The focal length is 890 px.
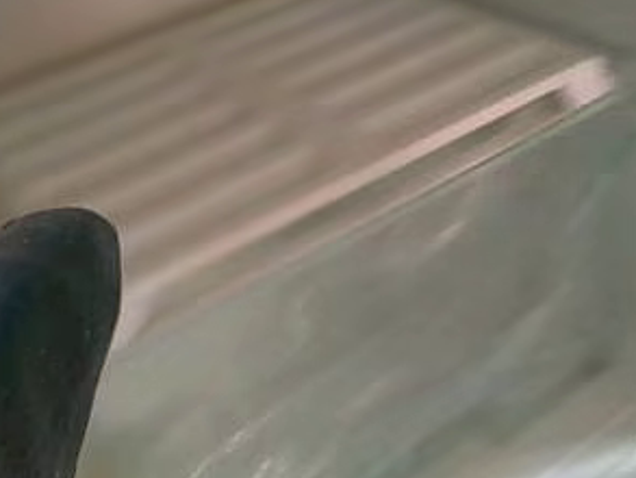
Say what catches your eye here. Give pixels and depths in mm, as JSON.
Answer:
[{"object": "crisper drawer", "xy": [359, 340], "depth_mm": 423}]

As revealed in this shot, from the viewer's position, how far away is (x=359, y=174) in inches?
14.73

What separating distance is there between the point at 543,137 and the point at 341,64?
0.109 metres

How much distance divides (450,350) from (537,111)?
13.6 cm

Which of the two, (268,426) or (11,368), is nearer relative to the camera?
(11,368)

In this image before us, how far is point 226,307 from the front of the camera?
0.362 meters

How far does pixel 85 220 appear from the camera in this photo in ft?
0.321

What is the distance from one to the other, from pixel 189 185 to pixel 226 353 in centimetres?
7.3

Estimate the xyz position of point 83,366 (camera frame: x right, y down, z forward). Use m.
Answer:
(-0.024, 0.013, 0.091)

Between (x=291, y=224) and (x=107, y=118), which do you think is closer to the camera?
(x=291, y=224)

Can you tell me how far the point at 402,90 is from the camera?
16.67 inches

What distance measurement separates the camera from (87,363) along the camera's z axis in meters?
0.093

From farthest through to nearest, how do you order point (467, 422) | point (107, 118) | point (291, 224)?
1. point (467, 422)
2. point (107, 118)
3. point (291, 224)

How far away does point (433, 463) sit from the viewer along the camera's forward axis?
1.680 feet

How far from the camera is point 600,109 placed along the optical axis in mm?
445

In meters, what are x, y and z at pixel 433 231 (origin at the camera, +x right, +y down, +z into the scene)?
(0.055, -0.004, 0.418)

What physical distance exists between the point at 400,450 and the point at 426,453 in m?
0.024

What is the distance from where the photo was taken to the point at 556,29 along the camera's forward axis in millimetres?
519
